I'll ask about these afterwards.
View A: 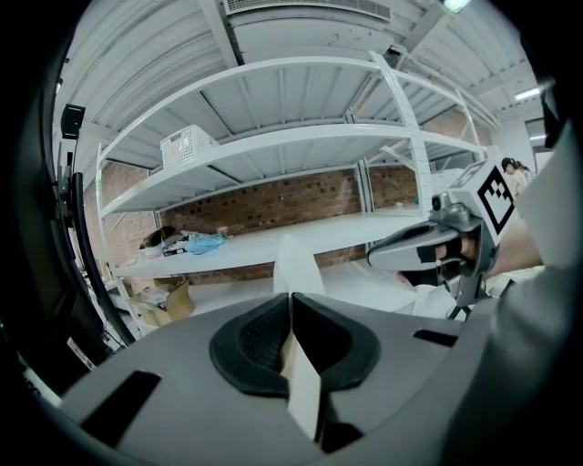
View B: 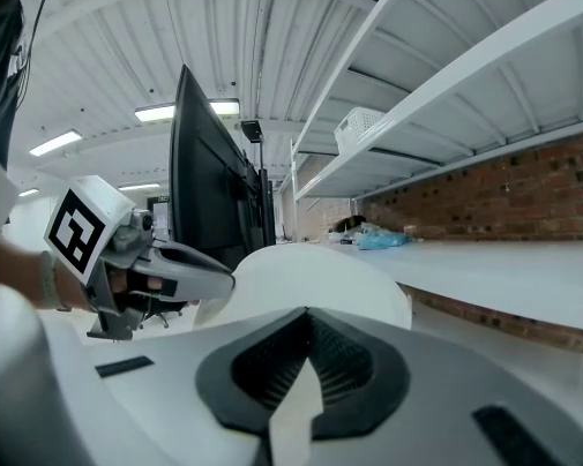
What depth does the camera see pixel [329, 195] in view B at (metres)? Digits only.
1.440
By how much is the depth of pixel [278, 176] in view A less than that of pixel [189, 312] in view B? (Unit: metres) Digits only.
1.309
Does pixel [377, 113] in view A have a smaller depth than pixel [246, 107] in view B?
Yes.
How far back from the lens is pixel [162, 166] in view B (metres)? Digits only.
3.248
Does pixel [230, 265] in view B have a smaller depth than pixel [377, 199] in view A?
Yes.
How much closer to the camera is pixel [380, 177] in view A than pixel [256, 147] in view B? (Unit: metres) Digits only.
2.040
